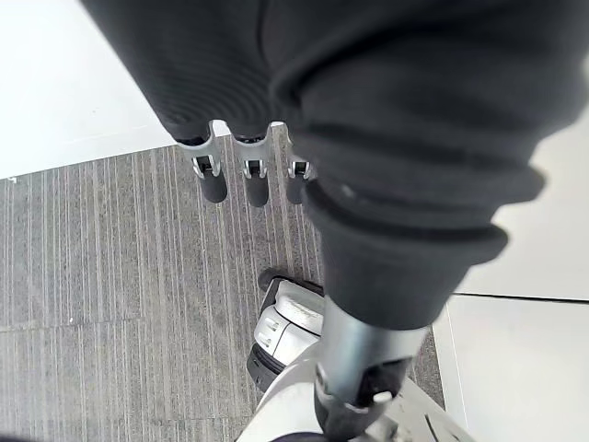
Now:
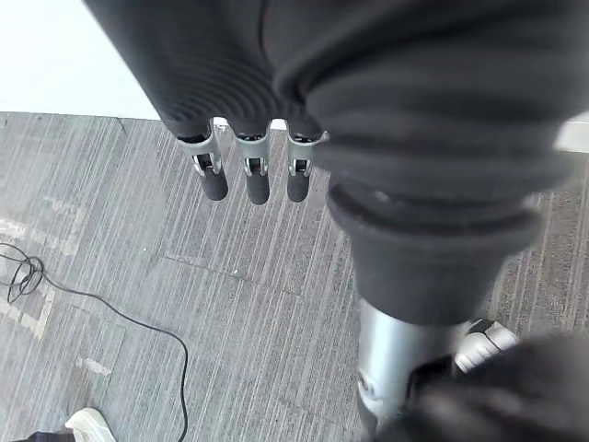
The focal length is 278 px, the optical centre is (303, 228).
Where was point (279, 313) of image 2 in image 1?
[126, 343]
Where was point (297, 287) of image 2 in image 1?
[135, 311]
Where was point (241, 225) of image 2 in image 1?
[62, 271]
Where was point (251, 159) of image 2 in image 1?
moved
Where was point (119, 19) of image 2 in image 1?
on the gripper
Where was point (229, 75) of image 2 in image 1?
on the gripper
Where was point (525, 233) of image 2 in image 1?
on the gripper
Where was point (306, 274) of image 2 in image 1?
[139, 296]
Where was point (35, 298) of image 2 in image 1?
out of view
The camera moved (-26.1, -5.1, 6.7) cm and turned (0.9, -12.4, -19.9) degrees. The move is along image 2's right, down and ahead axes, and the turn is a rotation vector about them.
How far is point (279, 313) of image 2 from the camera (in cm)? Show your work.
Match in image 1: (126, 343)
Lens distortion: small
With the camera's turn undone = (126, 343) rotated by (-0.9, 12.4, 19.9) degrees = (175, 284)
Shift in x = 175 - 279 = -104 px
Pixels from centre = 175 - 303 = -128 px
Depth = (focal length * move right - pixels from centre * move ahead) / shift = (278 * (-26.1) - (-128) * 6.7) / (-104) = (-7255.8 - (-857.6)) / (-104) = -6398.2 / (-104) = 61.5 cm
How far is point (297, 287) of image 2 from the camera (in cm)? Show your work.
Match in image 1: (135, 311)
Lens distortion: small
With the camera's turn undone = (135, 311) rotated by (-0.9, 12.4, 19.9) degrees = (191, 261)
Shift in x = 191 - 297 = -106 px
Pixels from centre = 191 - 303 = -112 px
Depth = (focal length * move right - pixels from centre * move ahead) / shift = (278 * (-26.1) - (-112) * 6.7) / (-106) = (-7255.8 - (-750.4)) / (-106) = -6505.4 / (-106) = 61.4 cm
